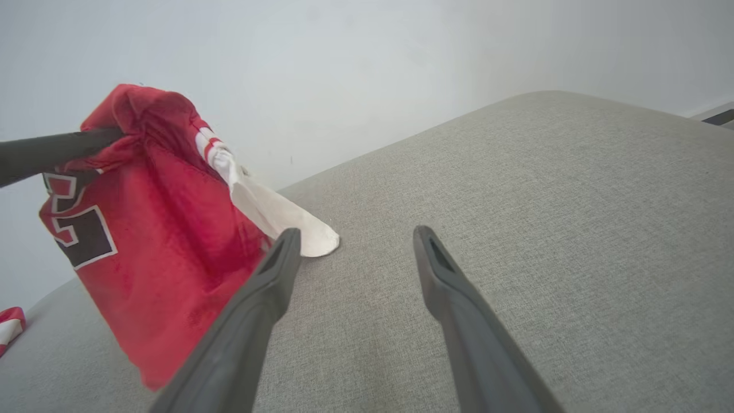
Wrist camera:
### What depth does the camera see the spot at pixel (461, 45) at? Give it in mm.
550 millimetres.

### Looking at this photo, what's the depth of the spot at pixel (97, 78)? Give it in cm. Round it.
52 centimetres.

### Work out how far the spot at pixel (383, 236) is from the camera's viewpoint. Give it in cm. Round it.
25 centimetres.

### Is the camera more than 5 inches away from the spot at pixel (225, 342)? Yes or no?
No.

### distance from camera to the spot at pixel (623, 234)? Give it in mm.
180 millimetres.

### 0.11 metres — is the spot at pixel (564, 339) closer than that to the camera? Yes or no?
No.

